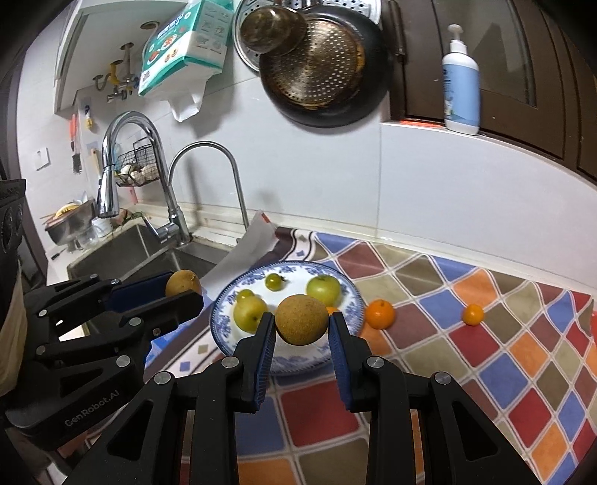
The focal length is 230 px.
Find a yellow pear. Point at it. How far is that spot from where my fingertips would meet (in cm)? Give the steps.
Where the fingertips would meet: pixel (303, 319), depth ≈ 12.9 cm
Yellow pear: pixel (249, 312), depth ≈ 27.9 cm
Forward = object depth − fingertip depth = 27.9 − 12.9 = 15.0 cm
Right of the fingertips ≈ -6.7 cm
Down from the fingertips ≈ 3.4 cm
Straight-line distance = √(forward² + right² + down²) = √(15.0² + (-6.7)² + 3.4²) = 16.8 cm
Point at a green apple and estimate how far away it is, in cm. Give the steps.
Position in the image: (324, 289)
Edge pixels: (310, 279), (341, 298)
Span in pixels = √((341 − 310)² + (298 − 279)²) = 36 px
Real span ≈ 5.1 cm
Distance = focal length × real span / span in pixels = 230 × 5.1 / 36 = 32.6 cm
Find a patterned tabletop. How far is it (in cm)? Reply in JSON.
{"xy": [466, 299], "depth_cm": 30.6}
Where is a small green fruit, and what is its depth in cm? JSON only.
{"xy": [274, 282], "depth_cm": 36.3}
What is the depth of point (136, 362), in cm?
7.4
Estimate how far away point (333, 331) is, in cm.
10.7
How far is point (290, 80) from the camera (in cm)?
28.0
